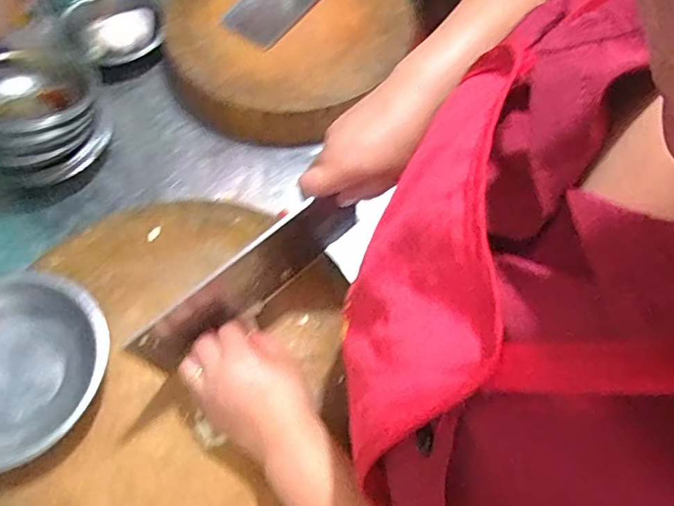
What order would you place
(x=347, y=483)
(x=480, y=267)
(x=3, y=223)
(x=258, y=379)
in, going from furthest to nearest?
(x=3, y=223)
(x=258, y=379)
(x=347, y=483)
(x=480, y=267)

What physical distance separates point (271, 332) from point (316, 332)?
0.04m

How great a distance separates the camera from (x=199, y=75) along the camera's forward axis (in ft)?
2.27

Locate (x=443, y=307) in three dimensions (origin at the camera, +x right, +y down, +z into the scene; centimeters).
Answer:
(5.1, 2.6, 25.3)

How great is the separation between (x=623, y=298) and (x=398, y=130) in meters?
0.26

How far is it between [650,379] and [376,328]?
0.16m

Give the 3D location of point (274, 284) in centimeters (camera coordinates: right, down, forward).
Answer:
(-6.1, 3.0, 51.3)

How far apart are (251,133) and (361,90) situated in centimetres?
16.6

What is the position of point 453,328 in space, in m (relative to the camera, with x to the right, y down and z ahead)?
(0.053, 0.034, 0.242)

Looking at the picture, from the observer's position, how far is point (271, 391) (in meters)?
0.41

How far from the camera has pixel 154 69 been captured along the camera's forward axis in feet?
2.57

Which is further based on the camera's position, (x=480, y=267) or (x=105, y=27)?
(x=105, y=27)

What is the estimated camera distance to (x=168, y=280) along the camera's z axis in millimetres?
539

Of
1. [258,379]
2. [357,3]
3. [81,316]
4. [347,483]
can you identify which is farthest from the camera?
[357,3]

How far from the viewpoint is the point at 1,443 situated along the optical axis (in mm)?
431

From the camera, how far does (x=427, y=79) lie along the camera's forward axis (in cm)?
39.6

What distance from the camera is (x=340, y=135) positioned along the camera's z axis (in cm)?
40.6

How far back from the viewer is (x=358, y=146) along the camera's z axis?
0.40m

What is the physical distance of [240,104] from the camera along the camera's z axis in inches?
26.69

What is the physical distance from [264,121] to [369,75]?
156 millimetres

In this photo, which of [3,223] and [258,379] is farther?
[3,223]

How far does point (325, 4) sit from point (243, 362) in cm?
57.2

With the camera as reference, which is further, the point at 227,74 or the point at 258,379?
the point at 227,74
